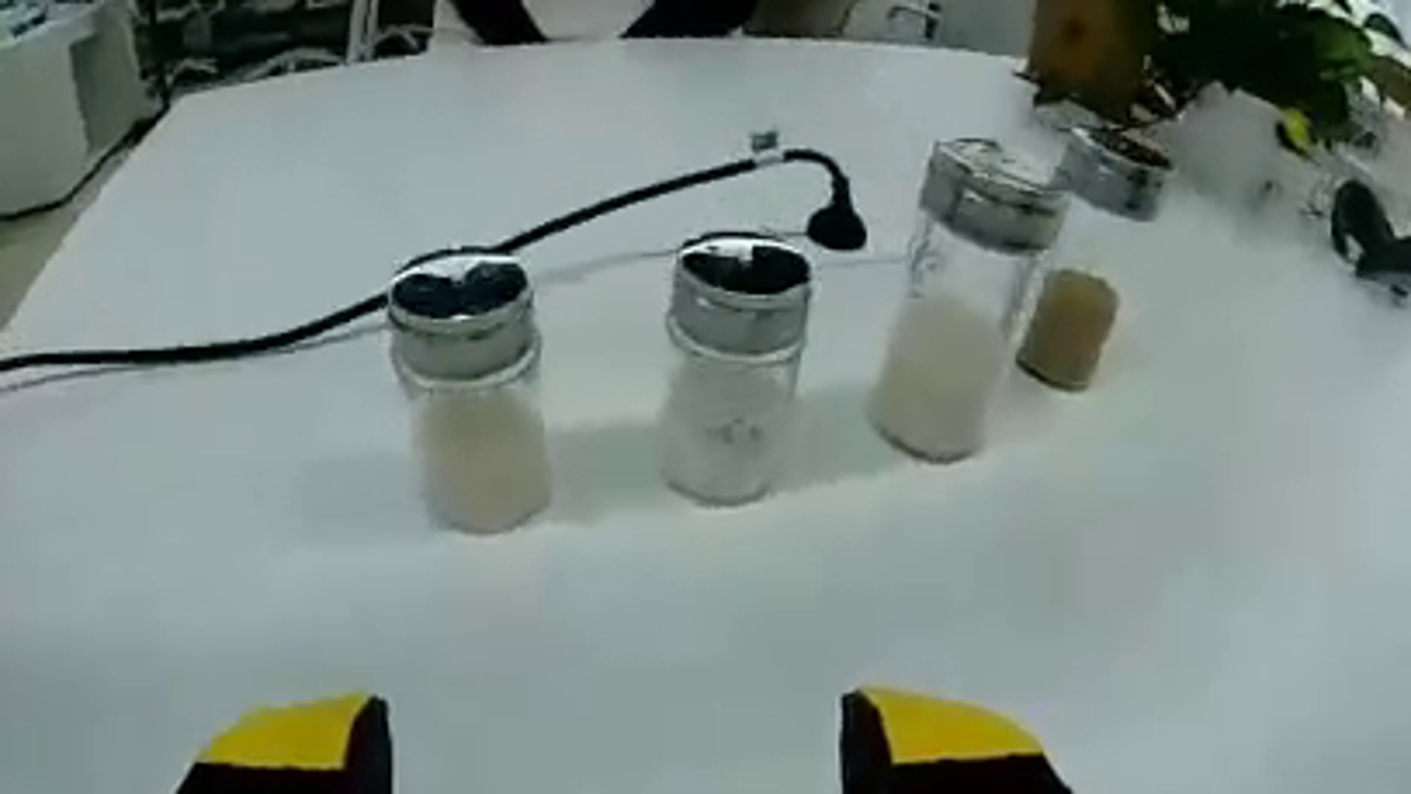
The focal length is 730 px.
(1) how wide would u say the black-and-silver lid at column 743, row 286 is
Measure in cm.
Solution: around 4.1 cm
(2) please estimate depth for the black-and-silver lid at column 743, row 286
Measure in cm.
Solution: around 21.2 cm
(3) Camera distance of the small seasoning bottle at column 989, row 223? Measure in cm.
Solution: around 21.6 cm
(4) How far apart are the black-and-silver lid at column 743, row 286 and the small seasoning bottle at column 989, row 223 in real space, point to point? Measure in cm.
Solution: around 8.9 cm
